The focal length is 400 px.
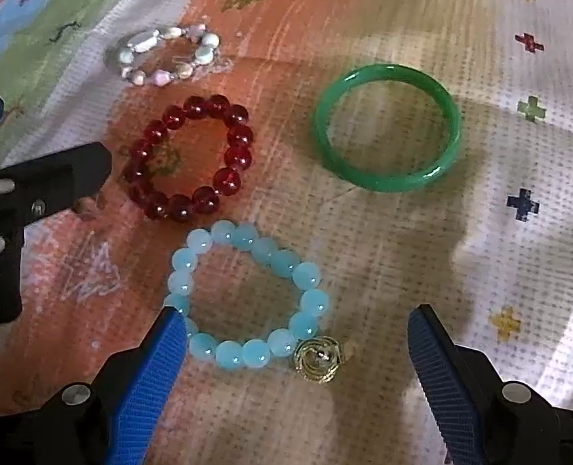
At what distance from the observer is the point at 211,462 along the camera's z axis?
0.145m

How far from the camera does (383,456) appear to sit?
0.445ft

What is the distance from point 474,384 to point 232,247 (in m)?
0.122

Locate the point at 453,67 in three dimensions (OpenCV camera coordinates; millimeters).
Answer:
(91, -90, 194)

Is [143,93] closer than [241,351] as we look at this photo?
No

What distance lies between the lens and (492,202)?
0.545 feet

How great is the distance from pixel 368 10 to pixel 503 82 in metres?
0.094

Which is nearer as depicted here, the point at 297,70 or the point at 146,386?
the point at 146,386

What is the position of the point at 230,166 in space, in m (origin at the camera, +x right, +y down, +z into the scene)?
(-0.027, -0.032, 0.191)

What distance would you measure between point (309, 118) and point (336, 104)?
16 mm

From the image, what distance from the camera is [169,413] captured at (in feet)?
0.508

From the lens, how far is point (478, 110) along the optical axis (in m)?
0.183

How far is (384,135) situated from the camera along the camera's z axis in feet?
0.617

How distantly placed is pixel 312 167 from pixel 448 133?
69 mm

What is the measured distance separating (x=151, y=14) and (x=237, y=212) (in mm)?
179

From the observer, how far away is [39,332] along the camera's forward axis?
176 millimetres

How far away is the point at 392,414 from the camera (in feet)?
0.465

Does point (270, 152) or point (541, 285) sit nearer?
point (541, 285)

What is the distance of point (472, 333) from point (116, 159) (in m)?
0.197

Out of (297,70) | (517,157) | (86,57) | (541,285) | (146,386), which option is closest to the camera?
(146,386)

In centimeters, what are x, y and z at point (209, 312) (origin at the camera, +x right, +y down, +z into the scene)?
(-3.3, 3.4, 16.9)

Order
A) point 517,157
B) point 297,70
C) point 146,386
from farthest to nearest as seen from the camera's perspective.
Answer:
point 297,70 > point 517,157 > point 146,386

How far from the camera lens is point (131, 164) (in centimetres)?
20.4
